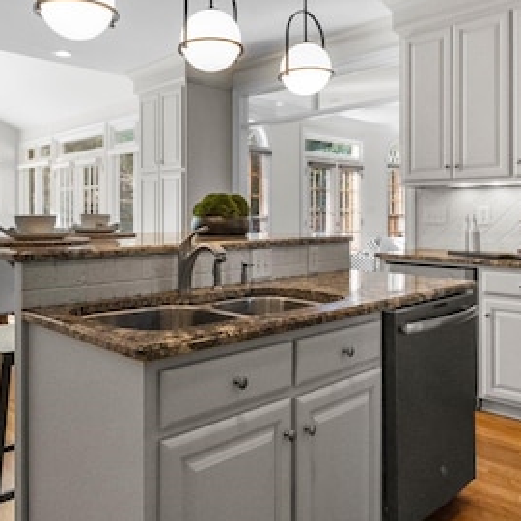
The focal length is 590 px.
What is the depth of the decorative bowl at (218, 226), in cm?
251.6
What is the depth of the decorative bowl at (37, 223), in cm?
210.5
